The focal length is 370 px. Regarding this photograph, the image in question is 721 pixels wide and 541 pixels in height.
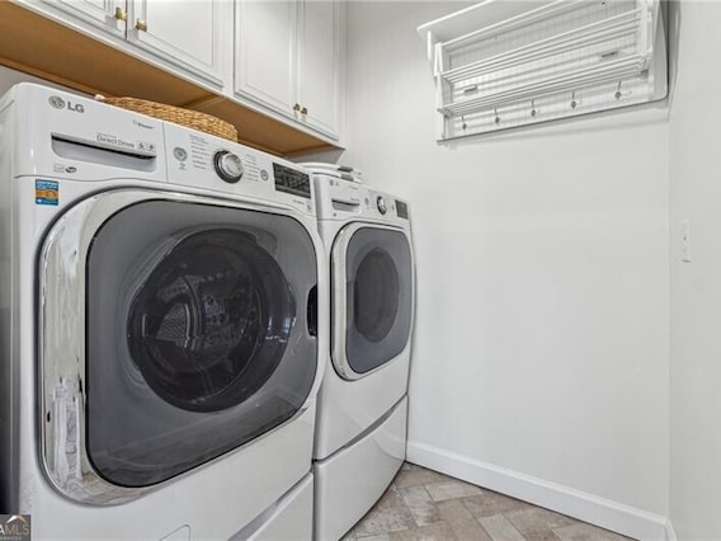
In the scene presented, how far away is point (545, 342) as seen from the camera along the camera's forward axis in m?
1.52

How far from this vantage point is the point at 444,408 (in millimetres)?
1759

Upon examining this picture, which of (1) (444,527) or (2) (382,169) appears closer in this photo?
(1) (444,527)

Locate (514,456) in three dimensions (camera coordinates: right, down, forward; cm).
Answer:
(67, 80, 158)

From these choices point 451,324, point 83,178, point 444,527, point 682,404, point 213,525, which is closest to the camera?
point 83,178

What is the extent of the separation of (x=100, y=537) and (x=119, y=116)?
74 cm

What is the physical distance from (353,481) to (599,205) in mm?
1385

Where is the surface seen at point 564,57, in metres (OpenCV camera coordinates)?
(0.81, -0.85, 1.46)

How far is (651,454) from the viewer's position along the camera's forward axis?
1.32 m

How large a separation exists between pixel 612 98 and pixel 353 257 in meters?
1.14

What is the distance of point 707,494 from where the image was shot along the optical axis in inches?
35.1

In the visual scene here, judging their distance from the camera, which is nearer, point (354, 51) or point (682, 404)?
point (682, 404)

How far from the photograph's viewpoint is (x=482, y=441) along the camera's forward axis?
1.66m

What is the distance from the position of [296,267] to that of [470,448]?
1.27 metres

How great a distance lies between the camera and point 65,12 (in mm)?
982

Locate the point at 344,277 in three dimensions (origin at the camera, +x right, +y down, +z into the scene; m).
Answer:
(-0.05, 0.02, 1.18)

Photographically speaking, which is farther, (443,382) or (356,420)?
(443,382)

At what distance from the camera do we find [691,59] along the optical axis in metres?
1.03

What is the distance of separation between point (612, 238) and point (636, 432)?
0.72 m

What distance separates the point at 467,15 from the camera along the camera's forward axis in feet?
5.04

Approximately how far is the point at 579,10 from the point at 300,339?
1623mm

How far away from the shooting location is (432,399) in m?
1.79

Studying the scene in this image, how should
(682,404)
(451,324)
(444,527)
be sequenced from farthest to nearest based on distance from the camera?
1. (451,324)
2. (444,527)
3. (682,404)
